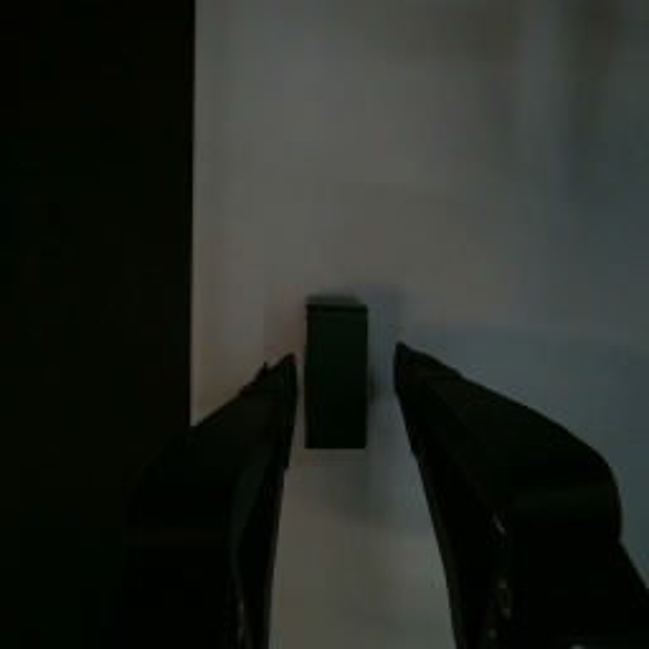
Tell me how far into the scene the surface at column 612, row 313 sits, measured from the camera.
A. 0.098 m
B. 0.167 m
B.

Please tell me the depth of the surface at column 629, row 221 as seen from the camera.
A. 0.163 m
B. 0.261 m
A.

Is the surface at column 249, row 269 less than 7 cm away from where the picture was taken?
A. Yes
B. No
B.

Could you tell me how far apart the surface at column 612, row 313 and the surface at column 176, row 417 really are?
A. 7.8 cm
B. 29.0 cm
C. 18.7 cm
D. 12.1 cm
C.

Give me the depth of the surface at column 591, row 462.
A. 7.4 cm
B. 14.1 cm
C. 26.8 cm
A.

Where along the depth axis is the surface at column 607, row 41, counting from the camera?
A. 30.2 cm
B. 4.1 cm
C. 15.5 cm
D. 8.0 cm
C.

